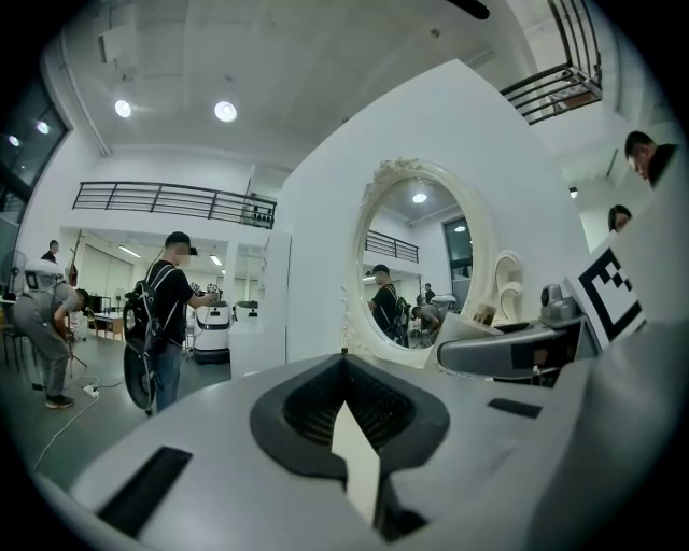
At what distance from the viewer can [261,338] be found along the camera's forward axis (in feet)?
4.927

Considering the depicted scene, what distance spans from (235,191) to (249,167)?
901 mm

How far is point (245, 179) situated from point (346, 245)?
14.119ft

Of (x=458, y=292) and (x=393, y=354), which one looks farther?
(x=393, y=354)

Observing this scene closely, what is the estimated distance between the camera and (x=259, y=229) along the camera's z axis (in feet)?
10.751

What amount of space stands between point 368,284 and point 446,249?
338 mm

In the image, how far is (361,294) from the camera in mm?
663

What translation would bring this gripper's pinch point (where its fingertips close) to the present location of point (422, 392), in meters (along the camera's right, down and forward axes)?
(0.026, -0.002, -0.051)

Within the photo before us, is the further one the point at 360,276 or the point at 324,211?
the point at 324,211

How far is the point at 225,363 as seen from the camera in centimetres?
196.7

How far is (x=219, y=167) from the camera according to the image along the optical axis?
3.043 metres

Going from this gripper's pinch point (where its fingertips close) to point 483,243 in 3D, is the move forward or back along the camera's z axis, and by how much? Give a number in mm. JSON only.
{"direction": "forward", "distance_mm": 177}

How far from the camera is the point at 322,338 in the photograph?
0.960 m

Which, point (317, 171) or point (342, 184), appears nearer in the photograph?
point (342, 184)

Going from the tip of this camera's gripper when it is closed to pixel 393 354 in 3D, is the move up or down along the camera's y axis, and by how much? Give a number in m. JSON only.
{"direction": "down", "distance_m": 0.196}

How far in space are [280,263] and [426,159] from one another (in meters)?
1.619

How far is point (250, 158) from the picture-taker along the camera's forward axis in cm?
342.5

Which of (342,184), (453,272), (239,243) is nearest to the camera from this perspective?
(453,272)

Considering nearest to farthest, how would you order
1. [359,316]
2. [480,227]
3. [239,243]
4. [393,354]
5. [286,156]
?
1. [480,227]
2. [393,354]
3. [359,316]
4. [239,243]
5. [286,156]

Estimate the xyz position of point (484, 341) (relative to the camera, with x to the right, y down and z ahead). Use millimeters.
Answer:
(101, 48, 91)

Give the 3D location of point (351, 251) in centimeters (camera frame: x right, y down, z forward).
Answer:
(2.9, -10.4, 69.8)

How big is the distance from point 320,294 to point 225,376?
191.9 cm

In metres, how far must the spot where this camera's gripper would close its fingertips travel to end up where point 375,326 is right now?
0.503

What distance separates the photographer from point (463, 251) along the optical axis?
339mm

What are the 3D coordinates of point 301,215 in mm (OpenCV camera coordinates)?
(-452, -630, 1633)

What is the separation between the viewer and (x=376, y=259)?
65.3 cm

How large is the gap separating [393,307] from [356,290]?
0.576 ft
